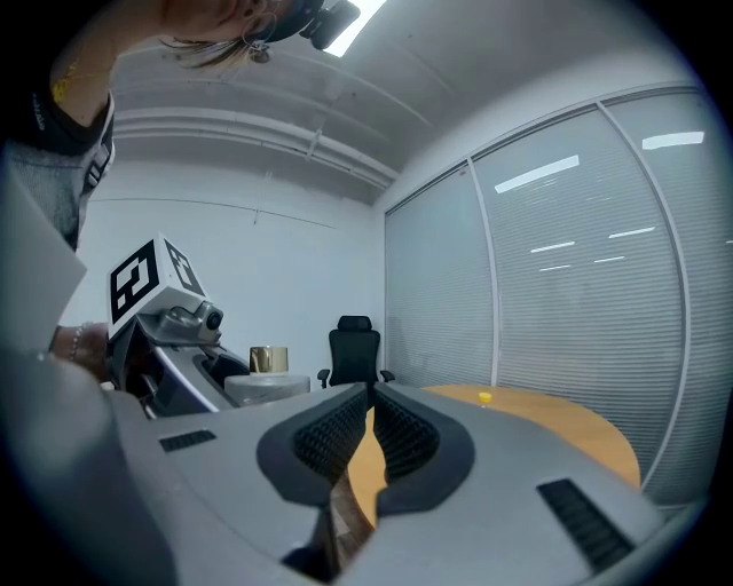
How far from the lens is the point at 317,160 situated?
148.8cm

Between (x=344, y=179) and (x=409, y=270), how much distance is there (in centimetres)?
154.4

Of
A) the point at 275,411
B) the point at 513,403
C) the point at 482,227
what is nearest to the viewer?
the point at 275,411

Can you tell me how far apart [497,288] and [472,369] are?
54.3 cm

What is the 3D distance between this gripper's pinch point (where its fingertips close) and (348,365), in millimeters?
1640

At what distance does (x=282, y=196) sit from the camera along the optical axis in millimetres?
1580

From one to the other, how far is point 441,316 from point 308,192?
6.162ft

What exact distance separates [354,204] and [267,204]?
3.393ft

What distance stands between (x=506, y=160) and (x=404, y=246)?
1.11 metres

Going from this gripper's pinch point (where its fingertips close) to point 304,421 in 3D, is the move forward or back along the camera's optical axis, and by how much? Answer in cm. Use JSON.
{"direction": "back", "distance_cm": 4.9}

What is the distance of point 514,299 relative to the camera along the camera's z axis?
82.9 cm

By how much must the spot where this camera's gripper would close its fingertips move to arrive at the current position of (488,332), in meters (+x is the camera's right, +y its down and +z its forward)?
(0.748, 0.176, 0.838)

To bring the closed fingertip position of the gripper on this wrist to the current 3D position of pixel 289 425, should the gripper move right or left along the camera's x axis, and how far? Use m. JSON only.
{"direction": "left", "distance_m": 0.023}

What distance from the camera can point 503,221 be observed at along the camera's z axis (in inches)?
34.97

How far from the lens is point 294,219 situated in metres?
1.64

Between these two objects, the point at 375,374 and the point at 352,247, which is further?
the point at 352,247

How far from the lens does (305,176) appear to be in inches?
68.00

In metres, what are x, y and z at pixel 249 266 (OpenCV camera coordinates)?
(-1.101, -0.273, 1.388)

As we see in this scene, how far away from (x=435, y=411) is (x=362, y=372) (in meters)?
1.70

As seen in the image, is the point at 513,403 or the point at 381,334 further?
the point at 381,334

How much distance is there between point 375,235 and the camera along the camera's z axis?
2066mm

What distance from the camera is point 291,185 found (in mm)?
1635

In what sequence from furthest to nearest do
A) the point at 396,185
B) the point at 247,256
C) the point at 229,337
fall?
the point at 396,185 → the point at 247,256 → the point at 229,337

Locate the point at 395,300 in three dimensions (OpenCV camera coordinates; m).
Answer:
(0.260, 0.046, 1.701)

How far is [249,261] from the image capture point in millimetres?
1388

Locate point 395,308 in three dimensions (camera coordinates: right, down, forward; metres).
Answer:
(0.259, 0.125, 1.691)

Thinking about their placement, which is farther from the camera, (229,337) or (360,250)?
(360,250)
